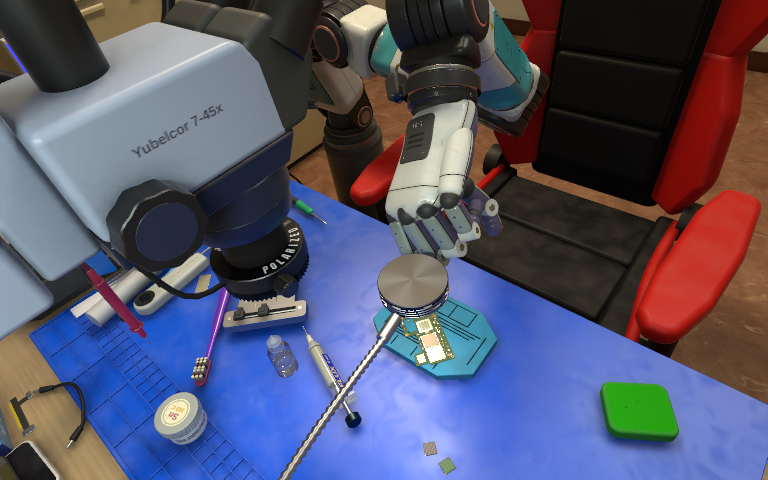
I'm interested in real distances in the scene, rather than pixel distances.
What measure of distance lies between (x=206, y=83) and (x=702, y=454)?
45.5 cm

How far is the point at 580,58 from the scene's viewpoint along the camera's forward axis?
923mm

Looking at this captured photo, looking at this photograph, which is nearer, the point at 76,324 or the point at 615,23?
the point at 76,324

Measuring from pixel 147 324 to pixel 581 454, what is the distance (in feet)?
1.615

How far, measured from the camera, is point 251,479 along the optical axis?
417 mm

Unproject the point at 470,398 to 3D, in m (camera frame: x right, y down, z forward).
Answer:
(0.082, 0.151, 0.443)

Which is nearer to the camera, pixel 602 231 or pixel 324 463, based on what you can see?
pixel 324 463

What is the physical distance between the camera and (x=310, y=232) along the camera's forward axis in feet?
2.125

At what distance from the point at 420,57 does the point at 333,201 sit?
1.105 feet

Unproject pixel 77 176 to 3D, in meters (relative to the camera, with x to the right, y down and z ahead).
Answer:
(-0.128, -0.027, 0.195)

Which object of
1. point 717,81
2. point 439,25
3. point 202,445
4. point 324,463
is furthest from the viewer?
point 717,81

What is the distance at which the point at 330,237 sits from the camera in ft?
2.082

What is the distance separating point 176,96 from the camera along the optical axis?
0.214m

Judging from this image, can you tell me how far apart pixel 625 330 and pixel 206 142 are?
2.513ft

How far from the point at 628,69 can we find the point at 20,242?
3.175 feet

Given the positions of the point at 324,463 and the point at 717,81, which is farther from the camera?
the point at 717,81

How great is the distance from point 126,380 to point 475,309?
0.388 metres

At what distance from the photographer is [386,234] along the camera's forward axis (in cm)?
62.4

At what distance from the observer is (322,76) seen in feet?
3.206

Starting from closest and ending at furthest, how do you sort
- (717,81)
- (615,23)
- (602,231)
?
(717,81), (615,23), (602,231)

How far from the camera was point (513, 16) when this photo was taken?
9.252 feet

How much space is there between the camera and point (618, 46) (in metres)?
0.868

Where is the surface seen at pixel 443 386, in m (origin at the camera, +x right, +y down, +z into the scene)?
(0.058, 0.143, 0.455)
